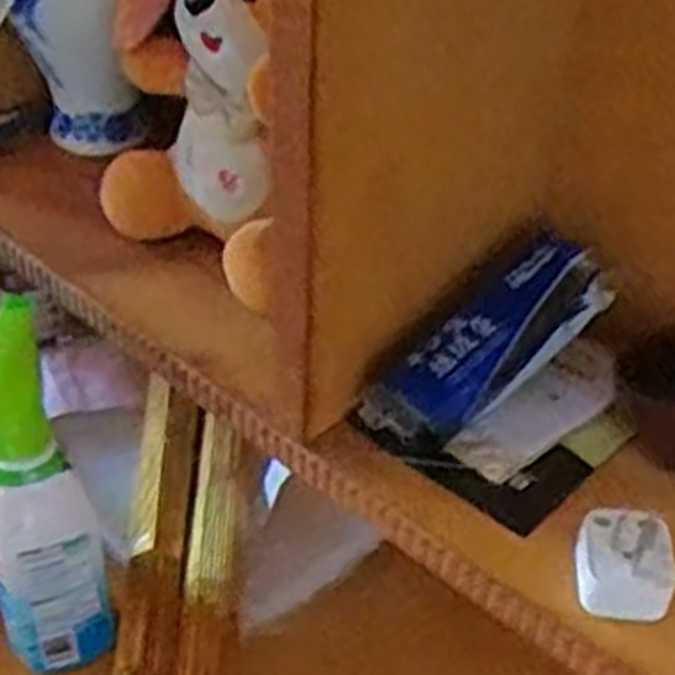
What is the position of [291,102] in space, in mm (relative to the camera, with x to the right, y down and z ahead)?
(-18, -90, 438)

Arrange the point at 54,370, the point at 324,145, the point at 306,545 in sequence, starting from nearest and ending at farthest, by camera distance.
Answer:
the point at 324,145, the point at 306,545, the point at 54,370

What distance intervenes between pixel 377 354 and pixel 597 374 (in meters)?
0.111

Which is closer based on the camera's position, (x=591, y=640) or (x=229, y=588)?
(x=591, y=640)

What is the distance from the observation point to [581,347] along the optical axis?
566mm

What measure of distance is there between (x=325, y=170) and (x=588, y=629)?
219 millimetres

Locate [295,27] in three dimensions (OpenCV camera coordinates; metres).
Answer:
(-0.016, -0.114, 0.423)

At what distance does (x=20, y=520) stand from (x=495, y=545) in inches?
10.77

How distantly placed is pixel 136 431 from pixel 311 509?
162mm

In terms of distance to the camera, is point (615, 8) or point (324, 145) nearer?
point (324, 145)

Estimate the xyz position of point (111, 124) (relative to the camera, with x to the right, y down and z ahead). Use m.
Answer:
(-0.151, -0.141, 0.756)

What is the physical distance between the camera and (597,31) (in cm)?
55.5

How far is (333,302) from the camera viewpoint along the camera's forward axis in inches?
20.11

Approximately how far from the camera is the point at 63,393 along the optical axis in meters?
0.803

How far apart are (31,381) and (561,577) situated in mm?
291

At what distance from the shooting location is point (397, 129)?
0.480 m

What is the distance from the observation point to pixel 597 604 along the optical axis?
46.8cm

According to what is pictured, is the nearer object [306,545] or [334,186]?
[334,186]

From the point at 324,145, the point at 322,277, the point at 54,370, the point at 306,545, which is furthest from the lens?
the point at 54,370

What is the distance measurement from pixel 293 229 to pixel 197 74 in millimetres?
180

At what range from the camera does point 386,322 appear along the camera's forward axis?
21.82 inches

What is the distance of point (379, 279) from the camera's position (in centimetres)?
53.3

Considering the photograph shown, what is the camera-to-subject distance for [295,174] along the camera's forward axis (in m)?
0.450
